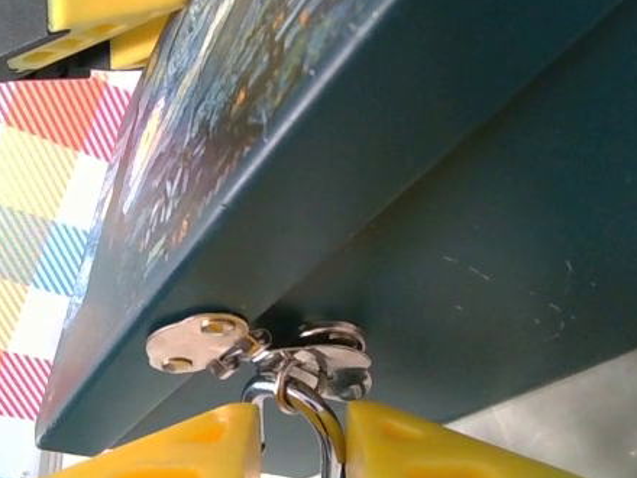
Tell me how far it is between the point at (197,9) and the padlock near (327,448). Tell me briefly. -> Looks like 9.9 cm.
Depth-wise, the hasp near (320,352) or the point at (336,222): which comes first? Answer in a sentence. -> The point at (336,222) is nearer.
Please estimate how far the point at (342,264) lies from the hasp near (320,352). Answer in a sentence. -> I get 2.0 cm.
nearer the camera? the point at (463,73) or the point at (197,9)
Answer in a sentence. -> The point at (463,73) is nearer the lens.
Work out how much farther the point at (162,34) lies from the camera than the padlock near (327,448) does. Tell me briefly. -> 8.8 cm, approximately.
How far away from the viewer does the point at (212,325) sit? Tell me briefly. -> Maybe 7.9 cm.
